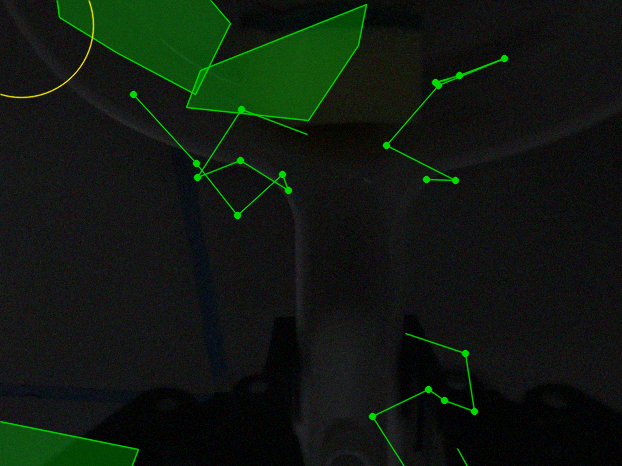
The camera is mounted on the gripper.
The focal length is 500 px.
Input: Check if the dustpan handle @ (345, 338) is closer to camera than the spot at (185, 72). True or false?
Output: True
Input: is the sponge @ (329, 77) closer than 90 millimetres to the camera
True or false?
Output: False
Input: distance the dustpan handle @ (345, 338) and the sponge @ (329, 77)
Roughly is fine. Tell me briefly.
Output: It comes to 80 millimetres.
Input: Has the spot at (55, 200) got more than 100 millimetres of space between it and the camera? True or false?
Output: True
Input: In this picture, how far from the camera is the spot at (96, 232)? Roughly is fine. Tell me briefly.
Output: 260 millimetres from the camera.
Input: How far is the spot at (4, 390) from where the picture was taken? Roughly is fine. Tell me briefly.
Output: Maybe 312 millimetres.
